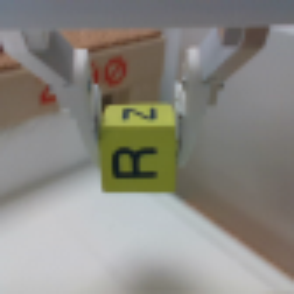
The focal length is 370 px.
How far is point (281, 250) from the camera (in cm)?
28.1
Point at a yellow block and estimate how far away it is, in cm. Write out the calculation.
Pixel: (138, 148)
Edge pixels: (99, 147), (176, 147)
Span in the image = 176 − 99 = 77 px
True span ≈ 4.0 cm
Distance from the camera = focal length × true span / span in the image = 370 × 4.0 / 77 = 19.2 cm
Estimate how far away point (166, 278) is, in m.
0.23
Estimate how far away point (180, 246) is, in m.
0.26
